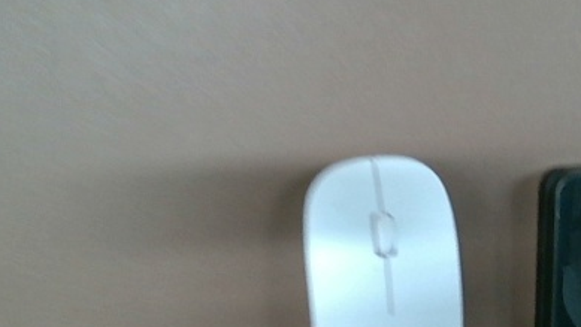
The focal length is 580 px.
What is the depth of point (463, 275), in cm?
25.0
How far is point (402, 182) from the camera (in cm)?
22.1
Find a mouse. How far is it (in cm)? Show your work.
Position in the image: (381, 247)
Edge pixels: (308, 296), (461, 284)
Span in the image = √((461 - 308)² + (296 - 284)²) = 153 px
Actual span ≈ 6.0 cm
Depth = focal length × actual span / span in the image = 580 × 6.0 / 153 = 22.7 cm
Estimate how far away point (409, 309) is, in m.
0.229
